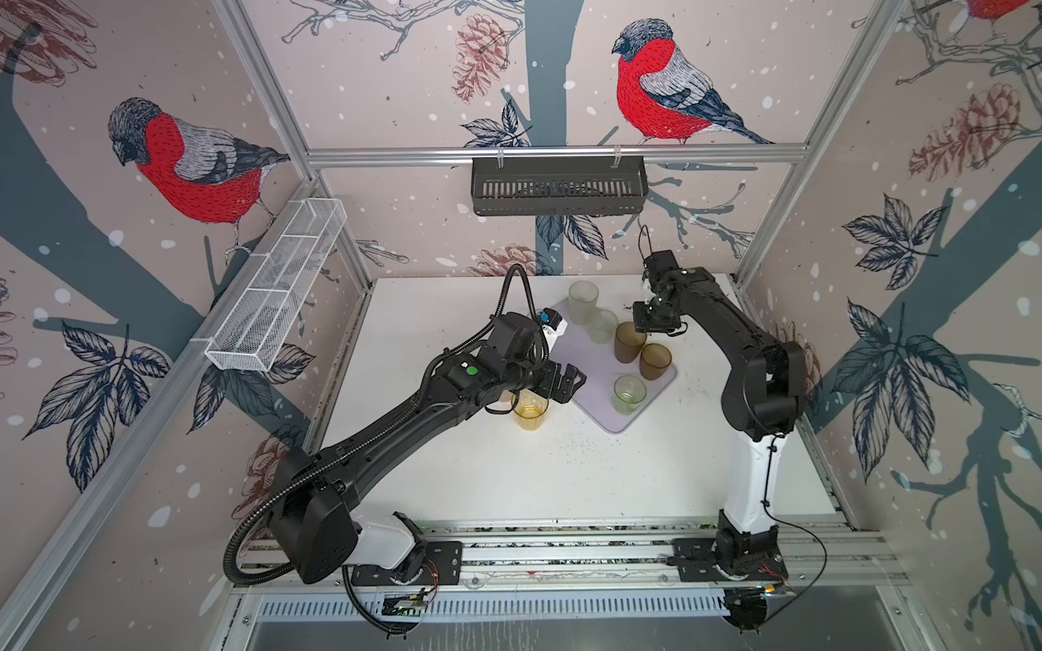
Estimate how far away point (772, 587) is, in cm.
70.8
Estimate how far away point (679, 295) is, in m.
0.703
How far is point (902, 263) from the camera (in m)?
0.702
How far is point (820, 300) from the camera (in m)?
0.920
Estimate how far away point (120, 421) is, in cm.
54.6
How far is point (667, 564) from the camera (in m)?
0.732
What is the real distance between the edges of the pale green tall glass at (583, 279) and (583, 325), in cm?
12.8
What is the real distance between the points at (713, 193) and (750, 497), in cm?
76.4
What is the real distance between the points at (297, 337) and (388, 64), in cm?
64.7
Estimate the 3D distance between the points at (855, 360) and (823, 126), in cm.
52.0
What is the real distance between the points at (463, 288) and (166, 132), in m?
0.743
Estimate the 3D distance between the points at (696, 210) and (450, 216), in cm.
68.7
